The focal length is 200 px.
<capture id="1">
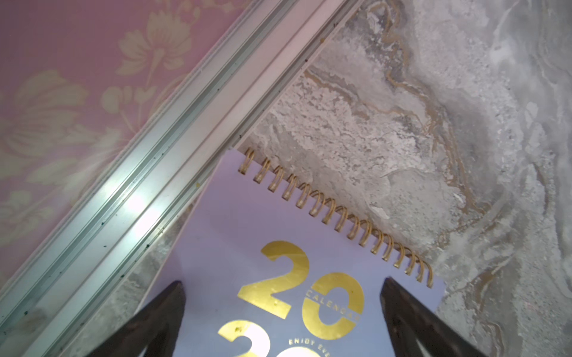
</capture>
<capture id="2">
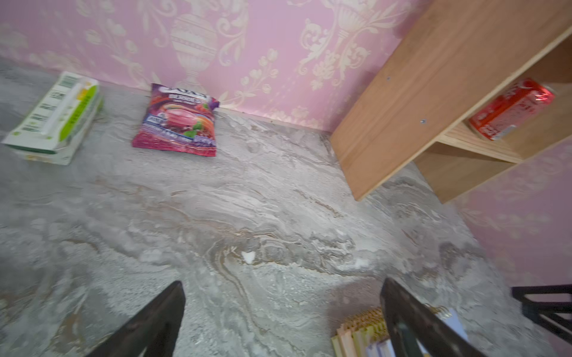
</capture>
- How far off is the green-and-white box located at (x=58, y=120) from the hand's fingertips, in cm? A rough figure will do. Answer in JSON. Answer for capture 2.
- {"answer_cm": 35}
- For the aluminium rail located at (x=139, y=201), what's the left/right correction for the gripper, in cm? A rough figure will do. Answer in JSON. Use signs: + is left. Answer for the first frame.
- {"left_cm": 11}
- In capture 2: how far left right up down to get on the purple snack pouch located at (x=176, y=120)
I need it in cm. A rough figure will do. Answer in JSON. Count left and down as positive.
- {"left_cm": 19, "down_cm": -1}
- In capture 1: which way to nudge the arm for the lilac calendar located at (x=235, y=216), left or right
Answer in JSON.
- {"answer": "left"}
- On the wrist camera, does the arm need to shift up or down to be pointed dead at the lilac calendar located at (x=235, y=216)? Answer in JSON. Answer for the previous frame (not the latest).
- {"answer": "up"}
